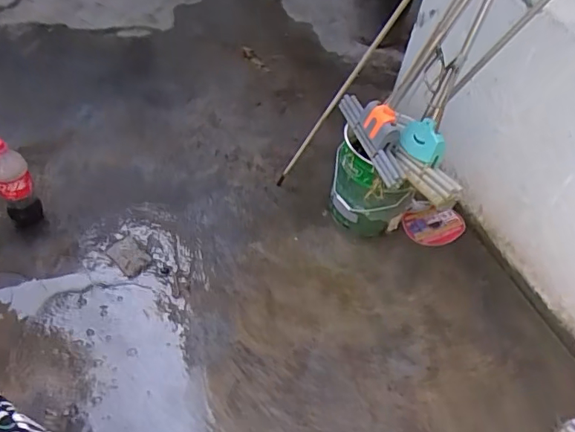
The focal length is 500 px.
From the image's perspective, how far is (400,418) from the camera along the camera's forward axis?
4.382ft

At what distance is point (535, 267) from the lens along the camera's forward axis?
1.59 meters

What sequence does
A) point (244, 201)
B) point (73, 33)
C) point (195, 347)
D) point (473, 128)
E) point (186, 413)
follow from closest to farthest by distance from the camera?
point (186, 413)
point (195, 347)
point (473, 128)
point (244, 201)
point (73, 33)

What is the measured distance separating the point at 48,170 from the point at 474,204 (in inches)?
58.90

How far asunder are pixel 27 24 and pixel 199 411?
1774 millimetres

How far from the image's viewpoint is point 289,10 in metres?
2.46

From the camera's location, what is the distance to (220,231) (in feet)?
5.59

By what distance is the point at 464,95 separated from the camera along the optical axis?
1557 mm

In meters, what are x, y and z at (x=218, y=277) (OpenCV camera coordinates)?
(-0.216, 0.192, 1.541)

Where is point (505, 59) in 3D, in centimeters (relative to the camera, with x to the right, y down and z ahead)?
(59.0, -42.4, 137.9)

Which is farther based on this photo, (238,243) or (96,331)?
(238,243)

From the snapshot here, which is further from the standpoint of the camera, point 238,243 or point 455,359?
point 238,243

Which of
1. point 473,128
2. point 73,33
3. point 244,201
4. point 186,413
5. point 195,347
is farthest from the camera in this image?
point 73,33

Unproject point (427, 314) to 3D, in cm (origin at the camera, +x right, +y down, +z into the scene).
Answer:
(42.9, 30.2, 154.3)

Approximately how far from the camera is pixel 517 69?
1397 millimetres

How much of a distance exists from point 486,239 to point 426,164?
50.0 centimetres

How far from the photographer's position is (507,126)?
1525 millimetres

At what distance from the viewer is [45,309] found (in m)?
1.39

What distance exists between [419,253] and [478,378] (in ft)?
1.41

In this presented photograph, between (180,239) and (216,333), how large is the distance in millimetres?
360

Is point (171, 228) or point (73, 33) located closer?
point (171, 228)

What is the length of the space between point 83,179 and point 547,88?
4.985 ft

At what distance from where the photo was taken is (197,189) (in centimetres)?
175.2
